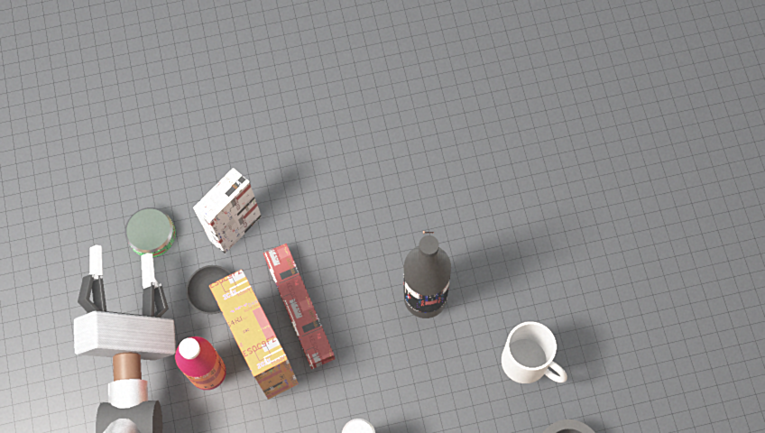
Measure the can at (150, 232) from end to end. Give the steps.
Physical span ≈ 9.0 cm
Opposite edges: (132, 214), (167, 249)
Span in pixels = √((167 - 132)² + (249 - 214)²) = 49 px
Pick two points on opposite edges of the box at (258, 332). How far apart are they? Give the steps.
Physical span ≈ 5.7 cm
Opposite edges: (237, 343), (270, 326)
Span in pixels = √((270 - 237)² + (343 - 326)²) = 37 px
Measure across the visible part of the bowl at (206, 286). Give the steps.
Physical span ≈ 8.4 cm
Opposite edges: (200, 311), (212, 265)
Span in pixels = √((212 - 200)² + (311 - 265)²) = 48 px
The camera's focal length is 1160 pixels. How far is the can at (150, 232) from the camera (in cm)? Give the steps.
Depth = focal length · physical span / span in pixels = 1160 · 9.0 / 49 = 213.1 cm
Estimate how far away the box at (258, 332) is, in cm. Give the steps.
Depth = focal length · physical span / span in pixels = 1160 · 5.7 / 37 = 178.7 cm
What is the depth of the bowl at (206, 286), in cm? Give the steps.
Depth = focal length · physical span / span in pixels = 1160 · 8.4 / 48 = 203.0 cm
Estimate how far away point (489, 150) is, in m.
2.13
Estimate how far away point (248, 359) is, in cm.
180.3
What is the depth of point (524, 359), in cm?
199.3
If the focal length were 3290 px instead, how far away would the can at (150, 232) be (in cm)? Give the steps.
Depth = focal length · physical span / span in pixels = 3290 · 9.0 / 49 = 604.3 cm
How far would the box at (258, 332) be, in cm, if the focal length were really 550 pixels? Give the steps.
Depth = focal length · physical span / span in pixels = 550 · 5.7 / 37 = 84.7 cm
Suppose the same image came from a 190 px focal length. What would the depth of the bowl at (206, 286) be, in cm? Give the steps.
Depth = focal length · physical span / span in pixels = 190 · 8.4 / 48 = 33.2 cm
